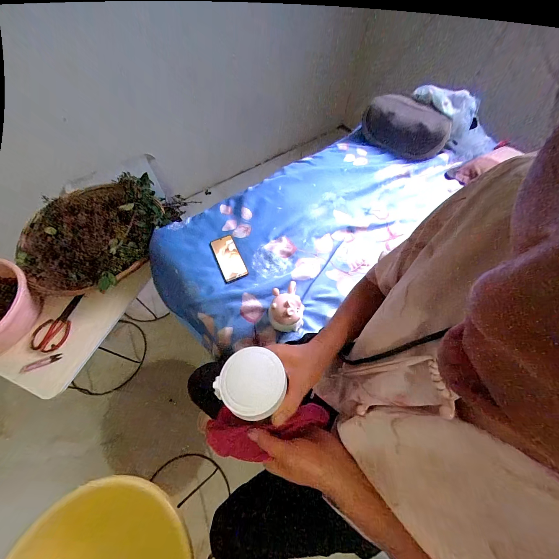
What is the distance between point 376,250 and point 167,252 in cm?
66.7

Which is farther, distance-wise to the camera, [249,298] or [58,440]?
[58,440]

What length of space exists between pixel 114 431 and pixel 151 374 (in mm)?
248

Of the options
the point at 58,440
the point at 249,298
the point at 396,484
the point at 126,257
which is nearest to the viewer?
the point at 396,484

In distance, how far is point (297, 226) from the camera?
2.720ft

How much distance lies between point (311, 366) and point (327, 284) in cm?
43.3

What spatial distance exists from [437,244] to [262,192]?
695 mm

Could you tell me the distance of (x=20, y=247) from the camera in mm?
789

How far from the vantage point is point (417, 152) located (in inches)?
40.91

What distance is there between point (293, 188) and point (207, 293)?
19.41 inches

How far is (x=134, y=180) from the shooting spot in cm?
91.5

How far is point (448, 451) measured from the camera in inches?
8.24

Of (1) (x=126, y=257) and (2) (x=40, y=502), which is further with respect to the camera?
(2) (x=40, y=502)

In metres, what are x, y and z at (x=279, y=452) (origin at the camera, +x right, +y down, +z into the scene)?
(0.000, 0.221, 0.310)

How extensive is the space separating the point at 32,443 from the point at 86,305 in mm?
708

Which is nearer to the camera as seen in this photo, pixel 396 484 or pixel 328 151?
pixel 396 484

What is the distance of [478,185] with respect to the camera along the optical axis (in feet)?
0.719

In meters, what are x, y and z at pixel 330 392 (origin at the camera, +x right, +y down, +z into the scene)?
(0.096, 0.210, 0.452)

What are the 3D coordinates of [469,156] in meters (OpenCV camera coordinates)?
(0.773, -0.498, 0.986)

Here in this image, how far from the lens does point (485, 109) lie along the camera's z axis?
97.2 centimetres

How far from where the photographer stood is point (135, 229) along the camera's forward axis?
32.46 inches

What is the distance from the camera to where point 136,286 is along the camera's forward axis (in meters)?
0.822

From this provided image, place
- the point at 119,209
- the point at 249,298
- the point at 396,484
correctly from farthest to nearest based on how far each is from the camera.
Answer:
the point at 119,209
the point at 249,298
the point at 396,484
